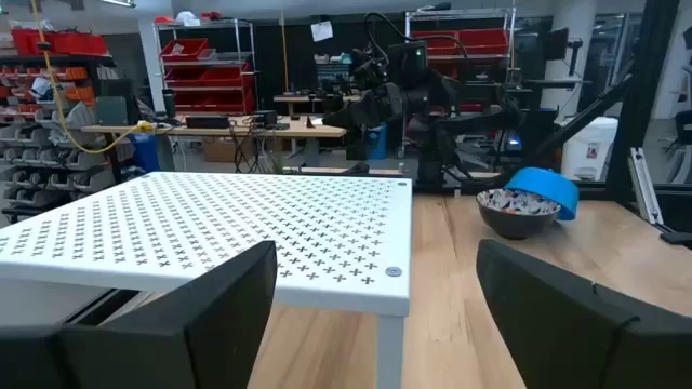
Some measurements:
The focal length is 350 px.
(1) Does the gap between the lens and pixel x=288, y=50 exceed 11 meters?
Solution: no
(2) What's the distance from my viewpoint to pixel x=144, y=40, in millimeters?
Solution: 5275
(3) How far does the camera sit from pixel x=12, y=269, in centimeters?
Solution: 22.4
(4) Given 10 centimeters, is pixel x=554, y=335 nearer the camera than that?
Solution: yes
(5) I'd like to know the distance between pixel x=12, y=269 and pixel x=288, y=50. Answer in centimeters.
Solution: 551.5
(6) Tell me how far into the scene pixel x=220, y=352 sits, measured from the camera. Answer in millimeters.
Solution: 69
